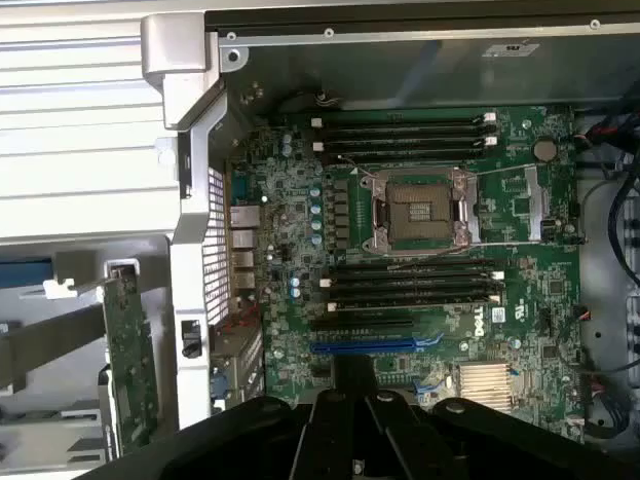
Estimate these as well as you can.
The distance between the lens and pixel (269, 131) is 355 mm.
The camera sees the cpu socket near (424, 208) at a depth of 353 mm.
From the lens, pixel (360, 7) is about 205 mm away.
